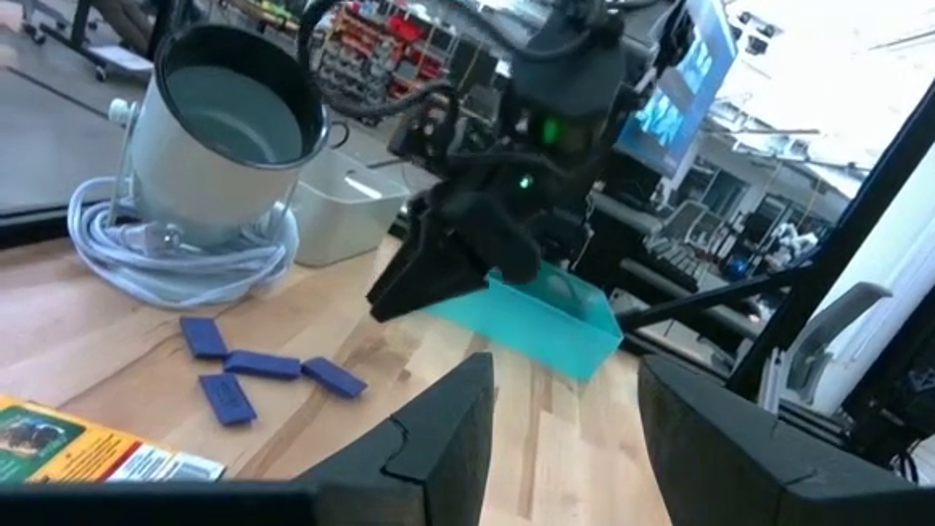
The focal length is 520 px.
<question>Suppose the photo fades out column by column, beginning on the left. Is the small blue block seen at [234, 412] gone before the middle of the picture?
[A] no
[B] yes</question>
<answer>[B]</answer>
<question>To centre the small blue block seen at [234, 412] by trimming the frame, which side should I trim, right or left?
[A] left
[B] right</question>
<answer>[B]</answer>
